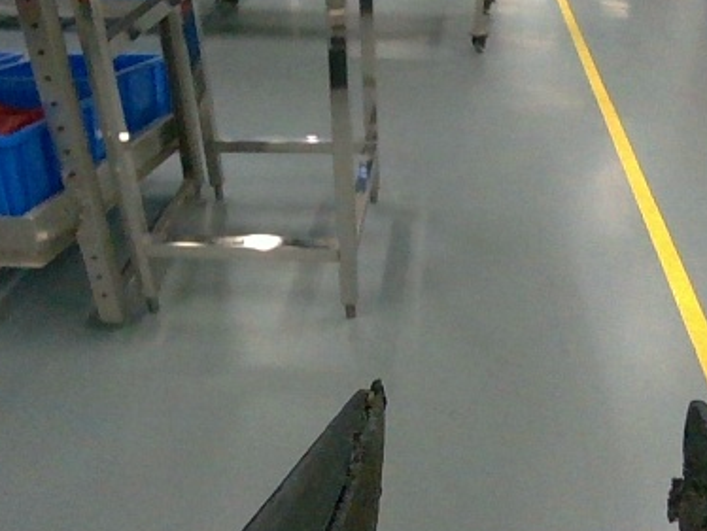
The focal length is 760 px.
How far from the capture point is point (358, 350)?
169.4 centimetres

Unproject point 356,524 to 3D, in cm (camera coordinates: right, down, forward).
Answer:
(0.0, 2.8, 8.3)

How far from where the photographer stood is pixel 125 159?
5.398 feet

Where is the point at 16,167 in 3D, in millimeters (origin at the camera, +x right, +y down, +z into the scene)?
(-626, -185, 1490)

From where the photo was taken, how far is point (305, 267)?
199.2 centimetres

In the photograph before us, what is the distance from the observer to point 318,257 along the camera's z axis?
172.0cm

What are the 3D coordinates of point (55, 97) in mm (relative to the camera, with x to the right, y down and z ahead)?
(-559, -320, 1496)

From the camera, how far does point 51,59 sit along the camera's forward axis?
1.46 meters

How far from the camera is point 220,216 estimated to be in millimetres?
2245

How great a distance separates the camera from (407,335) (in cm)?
173.3

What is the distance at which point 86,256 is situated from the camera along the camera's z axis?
1689 mm

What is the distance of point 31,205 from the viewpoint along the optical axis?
1546 mm
